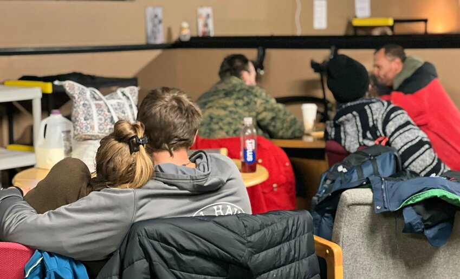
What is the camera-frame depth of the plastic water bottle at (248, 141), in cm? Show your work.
Edges: (248, 116), (248, 172)
Physical size across the view ≈ 24.9 cm
Size in the image = 172 - 116 = 56 px
Focal length ≈ 650 px
Distance = focal length * physical size / size in the image = 650 * 24.9 / 56 = 289.0 cm
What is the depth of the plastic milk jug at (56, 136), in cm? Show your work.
Edges: (54, 109), (49, 169)
Physical size across the view ≈ 30.0 cm
Size in the image = sqrt((54 - 49)^2 + (169 - 109)^2) = 60 px
Distance = focal length * physical size / size in the image = 650 * 30.0 / 60 = 325.0 cm
